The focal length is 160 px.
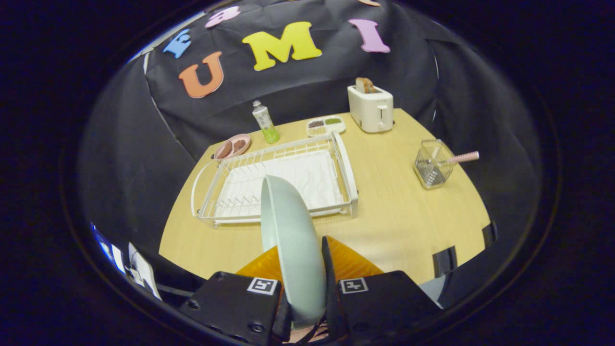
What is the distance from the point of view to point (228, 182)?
1.558 feet

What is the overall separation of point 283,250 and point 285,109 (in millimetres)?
818

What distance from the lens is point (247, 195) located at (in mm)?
418

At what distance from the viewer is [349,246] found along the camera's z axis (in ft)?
0.88

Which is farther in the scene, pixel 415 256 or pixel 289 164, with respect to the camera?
pixel 289 164

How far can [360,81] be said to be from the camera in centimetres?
44.9

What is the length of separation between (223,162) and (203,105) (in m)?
0.56

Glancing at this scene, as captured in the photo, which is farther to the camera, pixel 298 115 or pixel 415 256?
pixel 298 115

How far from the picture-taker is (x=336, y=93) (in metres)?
0.68

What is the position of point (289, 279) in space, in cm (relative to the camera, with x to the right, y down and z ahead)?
(-1.3, 6.8, 6.9)

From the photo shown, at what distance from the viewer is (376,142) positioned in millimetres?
507

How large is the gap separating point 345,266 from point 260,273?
5.9 centimetres

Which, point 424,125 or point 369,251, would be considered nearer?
point 369,251

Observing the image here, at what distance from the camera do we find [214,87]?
1.854ft

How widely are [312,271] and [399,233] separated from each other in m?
0.27

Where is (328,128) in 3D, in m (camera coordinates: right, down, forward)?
(0.068, -0.235, 0.610)

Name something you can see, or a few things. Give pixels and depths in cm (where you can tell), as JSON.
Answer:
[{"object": "white wire dish rack", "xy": [346, 178]}, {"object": "wooden table", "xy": [394, 226], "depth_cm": 27.9}, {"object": "white toaster", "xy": [371, 109], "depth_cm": 43.5}, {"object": "small wire basket", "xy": [432, 166]}, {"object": "pink dish", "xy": [232, 146], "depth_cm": 66.7}, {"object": "pale blue-green plate", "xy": [288, 230], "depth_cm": 9.5}]

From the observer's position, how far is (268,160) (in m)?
0.52
